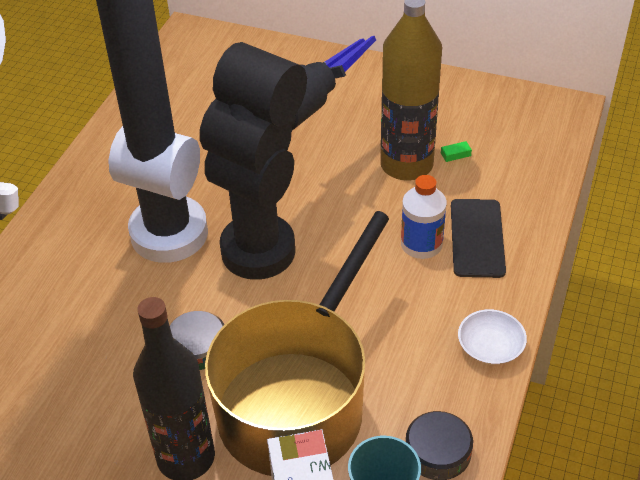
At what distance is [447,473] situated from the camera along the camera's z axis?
1269 mm

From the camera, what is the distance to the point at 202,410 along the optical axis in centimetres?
122.2

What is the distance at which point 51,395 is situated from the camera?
1.388 meters

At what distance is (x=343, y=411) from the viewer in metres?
1.233

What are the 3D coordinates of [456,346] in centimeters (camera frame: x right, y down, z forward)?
(19.1, 14.9, 142.7)

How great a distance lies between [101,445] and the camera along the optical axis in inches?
52.46

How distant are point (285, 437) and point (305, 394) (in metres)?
0.177

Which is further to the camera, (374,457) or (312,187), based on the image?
(312,187)

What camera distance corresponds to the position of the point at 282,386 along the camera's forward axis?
1384 millimetres

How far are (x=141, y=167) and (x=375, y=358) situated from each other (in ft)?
1.382

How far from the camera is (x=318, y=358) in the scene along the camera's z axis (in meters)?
1.413

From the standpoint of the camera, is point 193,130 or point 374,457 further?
point 193,130

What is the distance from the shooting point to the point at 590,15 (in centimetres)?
168.9

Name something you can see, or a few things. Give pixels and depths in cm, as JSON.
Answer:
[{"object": "bowl", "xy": [492, 336], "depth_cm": 143.2}, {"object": "bottle", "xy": [423, 219], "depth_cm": 147.8}]

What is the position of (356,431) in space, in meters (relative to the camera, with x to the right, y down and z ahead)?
(0.047, 0.247, 1.317)

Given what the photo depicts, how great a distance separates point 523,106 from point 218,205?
565mm

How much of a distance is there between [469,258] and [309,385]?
0.325 m
